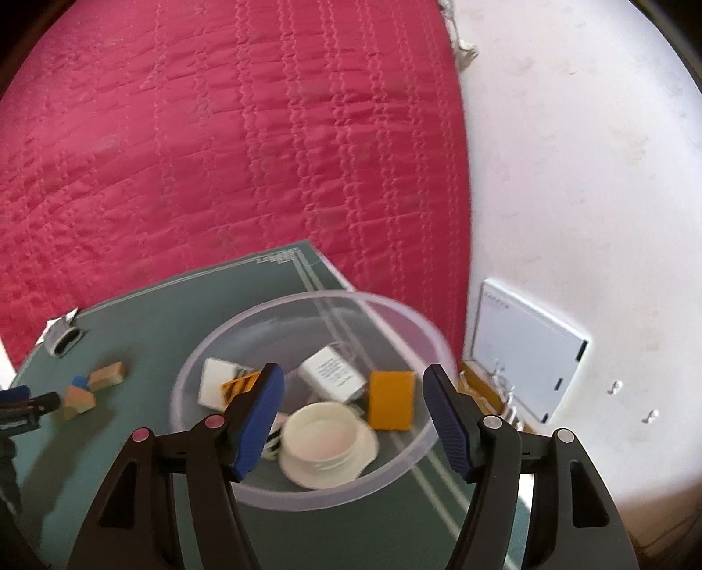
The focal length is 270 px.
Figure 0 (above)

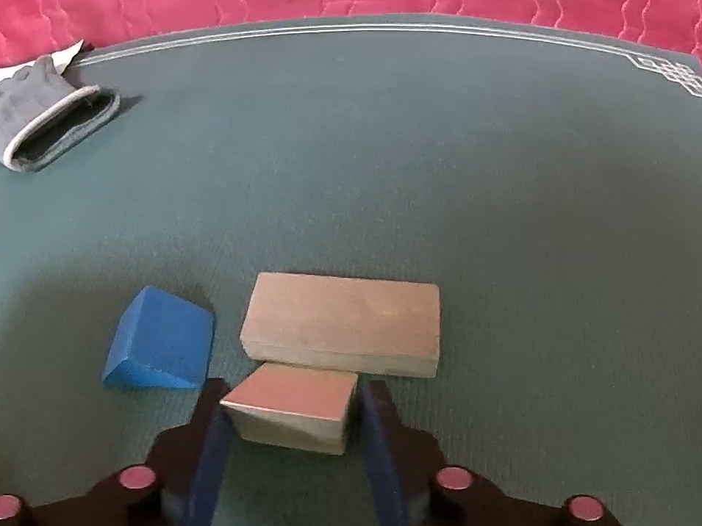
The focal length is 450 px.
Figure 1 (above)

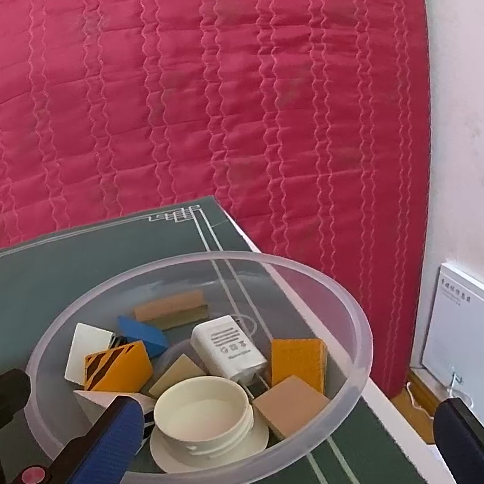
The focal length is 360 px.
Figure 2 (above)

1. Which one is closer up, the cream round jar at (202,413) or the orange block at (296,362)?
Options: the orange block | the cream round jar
the cream round jar
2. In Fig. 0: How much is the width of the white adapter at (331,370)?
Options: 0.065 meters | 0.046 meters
0.046 meters
